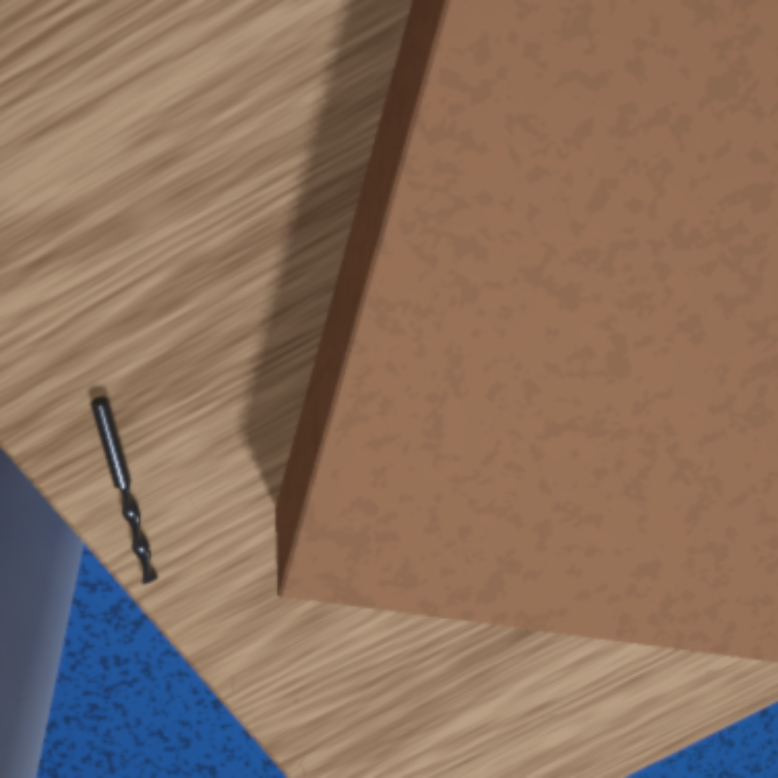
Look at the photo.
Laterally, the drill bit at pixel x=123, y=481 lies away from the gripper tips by seventy-one millimetres to the left.
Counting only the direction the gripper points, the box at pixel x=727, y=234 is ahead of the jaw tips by one hundred forty-nine millimetres.
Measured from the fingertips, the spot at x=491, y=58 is one hundred forty-nine millimetres away.
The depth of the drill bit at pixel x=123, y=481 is two hundred seventy-eight millimetres.
